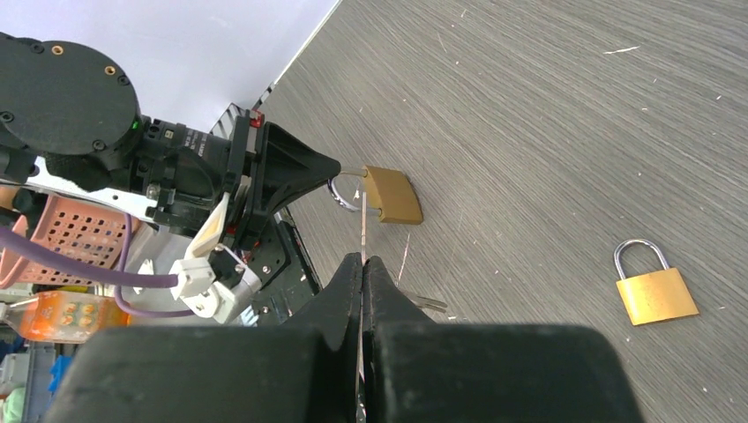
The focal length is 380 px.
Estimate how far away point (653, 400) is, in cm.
24.3
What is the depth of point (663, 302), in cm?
24.3
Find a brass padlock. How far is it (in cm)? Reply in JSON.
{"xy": [655, 295], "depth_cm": 24.7}
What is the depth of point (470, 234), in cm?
35.5
